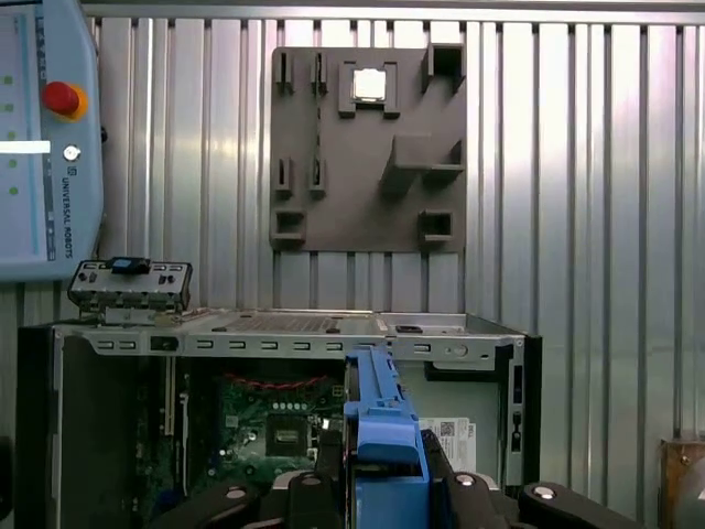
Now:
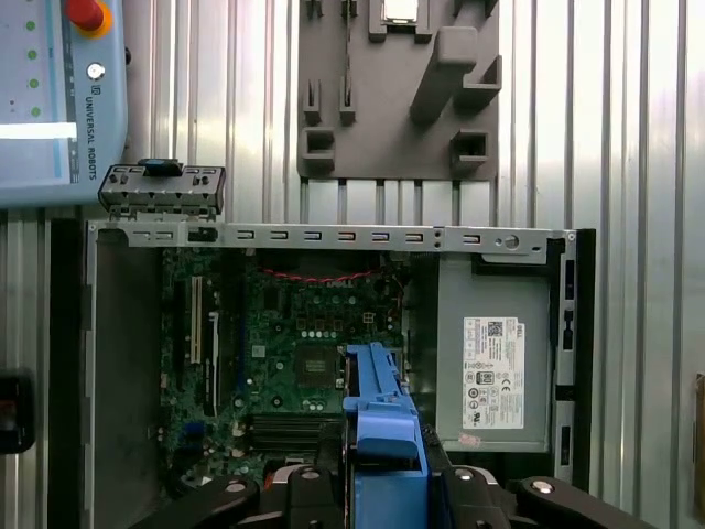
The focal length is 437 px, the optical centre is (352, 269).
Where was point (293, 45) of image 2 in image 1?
[265, 121]
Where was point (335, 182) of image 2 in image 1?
[306, 254]
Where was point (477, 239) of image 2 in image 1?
[427, 348]
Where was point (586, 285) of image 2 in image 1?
[534, 389]
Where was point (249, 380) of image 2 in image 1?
[222, 451]
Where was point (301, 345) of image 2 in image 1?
[272, 416]
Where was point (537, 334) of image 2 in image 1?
[487, 434]
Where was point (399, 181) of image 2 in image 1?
[369, 253]
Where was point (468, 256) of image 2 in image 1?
[420, 362]
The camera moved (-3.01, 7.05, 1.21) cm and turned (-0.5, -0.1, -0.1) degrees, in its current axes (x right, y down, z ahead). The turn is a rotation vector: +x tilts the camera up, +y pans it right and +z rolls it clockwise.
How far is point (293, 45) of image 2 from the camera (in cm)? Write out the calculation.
Same point in image 1: (265, 121)
Lens distortion: small
Without the rotation = (265, 121) rotated by (0.5, 0.1, 0.1) degrees = (266, 117)
Parallax in y = 117 - 45 = 72 px
Pixels from centre = 117 - 269 = -152 px
Depth = (focal length · move down - pixels from centre · move ahead) / parallax = (437 · 7.05 - (-152) · 1.21) / 72 = (3080.85 - (-183.92)) / 72 = 3264.77 / 72 = 45.3 cm
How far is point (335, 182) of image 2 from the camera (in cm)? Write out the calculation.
Same point in image 1: (306, 254)
Lens distortion: small
Without the rotation = (306, 254) rotated by (0.5, 0.1, 0.1) degrees = (307, 250)
Parallax in y = 250 - 182 = 68 px
Pixels from centre = 250 - 269 = -19 px
Depth = (focal length · move down - pixels from centre · move ahead) / parallax = (437 · 7.05 - (-19) · 1.21) / 68 = (3080.85 - (-22.99)) / 68 = 3103.84 / 68 = 45.6 cm
